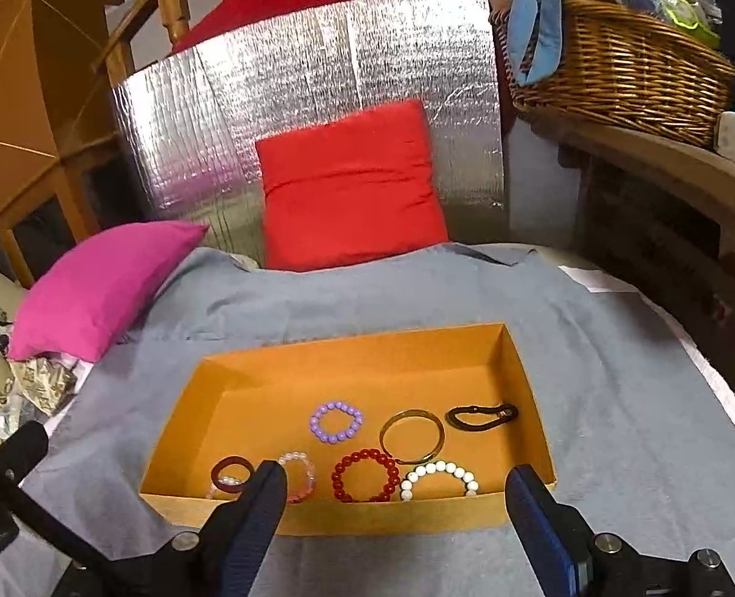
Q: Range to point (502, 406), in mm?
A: 341 millimeters
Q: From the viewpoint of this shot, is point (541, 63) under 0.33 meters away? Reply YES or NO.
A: NO
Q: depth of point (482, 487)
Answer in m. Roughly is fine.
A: 0.28 meters
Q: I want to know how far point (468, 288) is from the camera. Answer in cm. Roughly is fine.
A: 57 centimeters
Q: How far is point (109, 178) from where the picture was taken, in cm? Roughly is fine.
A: 86 centimeters
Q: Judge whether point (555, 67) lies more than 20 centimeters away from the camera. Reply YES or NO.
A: YES
